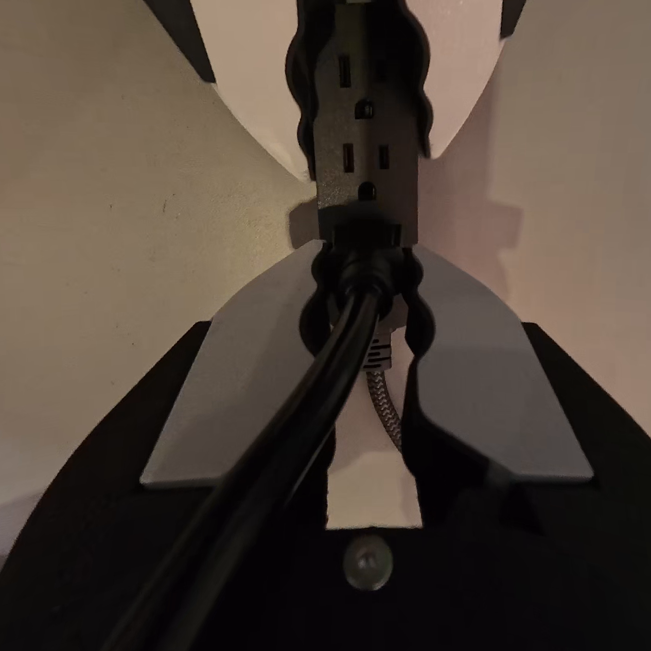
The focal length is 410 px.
The distance between the camera and the spot at column 4, row 457 comes out to 9.2 inches.
The scene depth at the spot at column 320, row 74 is 5.3 inches.
The spot at column 386, row 265 sits 4.3 inches from the camera.
The camera is separated from the spot at column 262, row 138 by 5.4 inches.
The estimated depth of the spot at column 424, row 404 from the camera is 3.0 inches.
Comparing how far the spot at column 581, row 21 and the spot at column 379, row 253 are from the camera, the nearer is the spot at column 379, row 253.
The direct distance between the spot at column 379, row 253 and the spot at column 581, row 21 works out to 5.3 inches.
